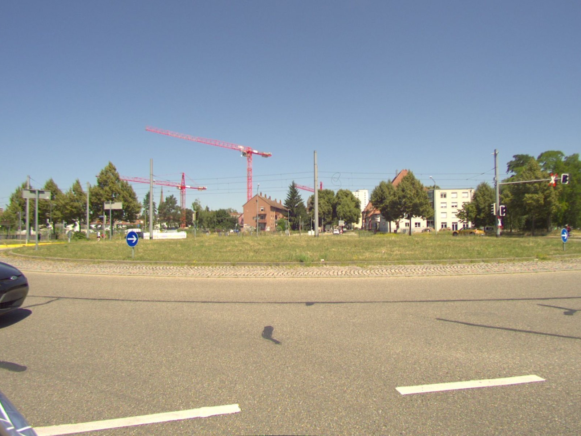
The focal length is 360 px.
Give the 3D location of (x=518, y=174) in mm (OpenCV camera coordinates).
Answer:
(35401, -6608, 57249)

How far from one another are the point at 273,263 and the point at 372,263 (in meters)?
3.13

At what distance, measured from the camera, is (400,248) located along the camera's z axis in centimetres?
1763

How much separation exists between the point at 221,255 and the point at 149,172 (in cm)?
2792

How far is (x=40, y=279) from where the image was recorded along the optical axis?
990 cm

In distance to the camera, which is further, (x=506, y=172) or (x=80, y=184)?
(x=80, y=184)

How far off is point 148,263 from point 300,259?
525 cm

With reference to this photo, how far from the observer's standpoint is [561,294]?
735 centimetres

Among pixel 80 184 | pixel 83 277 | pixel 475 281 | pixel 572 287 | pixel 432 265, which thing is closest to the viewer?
pixel 572 287

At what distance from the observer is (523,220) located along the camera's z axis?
230ft

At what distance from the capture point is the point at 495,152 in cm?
3638

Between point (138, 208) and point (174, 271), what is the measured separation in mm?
68342

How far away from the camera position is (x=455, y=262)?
11998mm

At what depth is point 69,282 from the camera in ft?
30.8

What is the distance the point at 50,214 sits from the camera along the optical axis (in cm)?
7749

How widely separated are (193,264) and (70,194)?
7589cm

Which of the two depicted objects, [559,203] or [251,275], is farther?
[559,203]

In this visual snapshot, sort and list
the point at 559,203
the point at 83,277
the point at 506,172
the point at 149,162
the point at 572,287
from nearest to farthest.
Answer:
the point at 572,287 < the point at 83,277 < the point at 149,162 < the point at 559,203 < the point at 506,172

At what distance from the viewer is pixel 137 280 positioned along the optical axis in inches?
383

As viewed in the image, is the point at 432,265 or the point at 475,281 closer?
the point at 475,281

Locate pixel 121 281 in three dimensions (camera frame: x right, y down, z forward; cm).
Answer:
(-444, 164, 944)

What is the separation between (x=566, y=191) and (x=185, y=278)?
63.5 meters

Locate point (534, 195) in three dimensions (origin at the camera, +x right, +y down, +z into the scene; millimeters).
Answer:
(34943, -3136, 52862)
